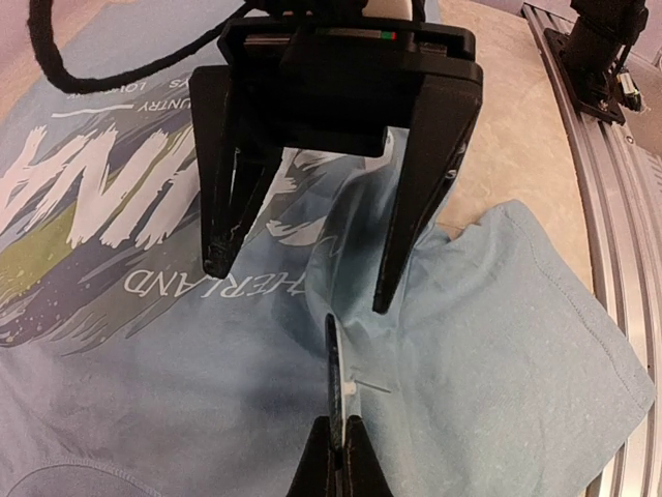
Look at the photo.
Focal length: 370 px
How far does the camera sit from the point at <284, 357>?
approx. 16.8 cm
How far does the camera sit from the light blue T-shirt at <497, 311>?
approx. 18.4 cm
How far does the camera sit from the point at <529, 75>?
approx. 32.3 cm
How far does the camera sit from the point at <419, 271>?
approx. 19.3 cm
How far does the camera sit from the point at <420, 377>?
approx. 16.6 cm
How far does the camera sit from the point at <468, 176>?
approx. 23.8 cm
